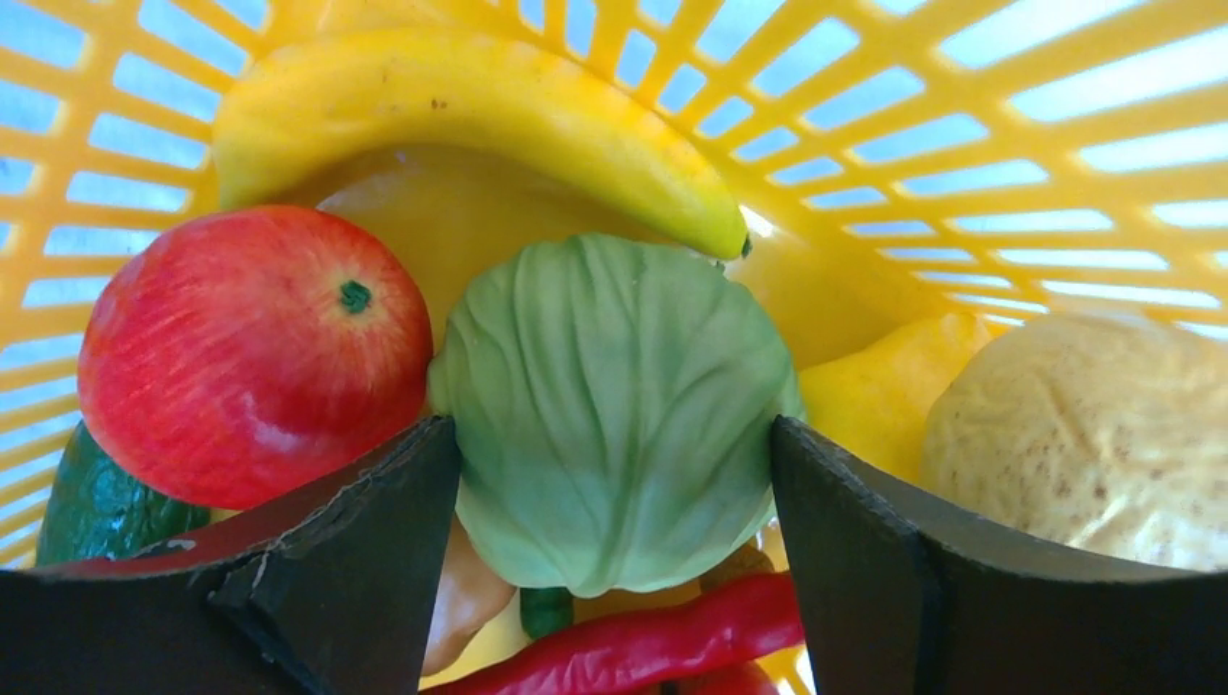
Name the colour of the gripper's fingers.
The gripper's fingers are black.

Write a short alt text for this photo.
A black gripper reaches around a leafy vegetable in a slotted basket of assorted fruit and vegetables.

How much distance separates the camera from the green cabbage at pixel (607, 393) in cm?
13.2cm

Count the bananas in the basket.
There is one banana.

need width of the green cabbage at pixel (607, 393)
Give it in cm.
7.7cm

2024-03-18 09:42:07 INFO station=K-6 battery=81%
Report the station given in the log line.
Station K-6

